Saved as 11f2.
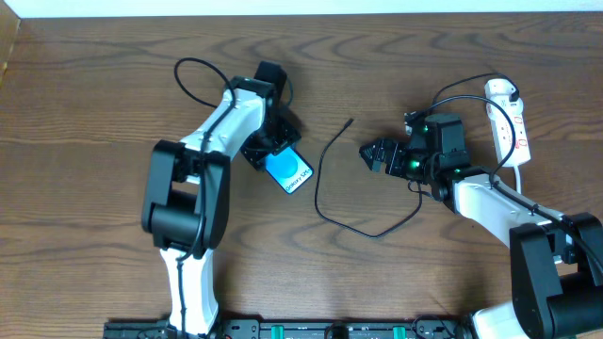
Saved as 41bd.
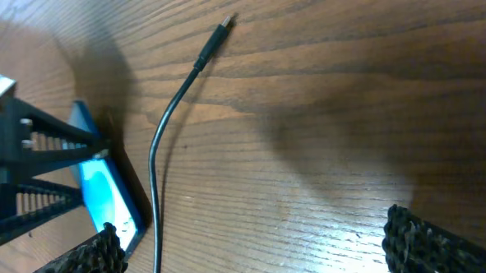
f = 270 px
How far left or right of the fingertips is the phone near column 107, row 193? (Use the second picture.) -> left: 122 millimetres
